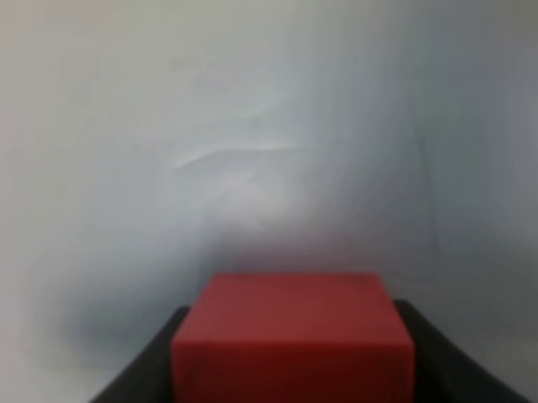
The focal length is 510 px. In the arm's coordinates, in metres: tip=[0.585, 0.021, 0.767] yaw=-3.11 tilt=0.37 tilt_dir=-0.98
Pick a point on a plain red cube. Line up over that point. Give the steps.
Plain red cube: pixel (295, 332)
Spot straight below the gripper: (281, 329)
Gap right in the picture ≈ 0.005 m
Gap up in the picture ≈ 0.005 m
Picture right, in the arm's axes = (cos(yaw), sin(yaw)) = (cos(-3.11), sin(-3.11)) = (-1.000, -0.032)
Picture up, in the arm's axes = (-sin(yaw), cos(yaw)) = (0.032, -1.000)
Move = gap right · picture right + gap up · picture up = 0.005 · (-1.000, -0.032) + 0.005 · (0.032, -1.000) = (-0.005, -0.005) m
New position = tip + move = (0.585, 0.021) + (-0.005, -0.005) = (0.580, 0.016) m
Length of the move = √((-0.005)² + (-0.005)²) = 0.007 m
Already lined up (within 0.02 m)? 0.007 < 0.02, so yes
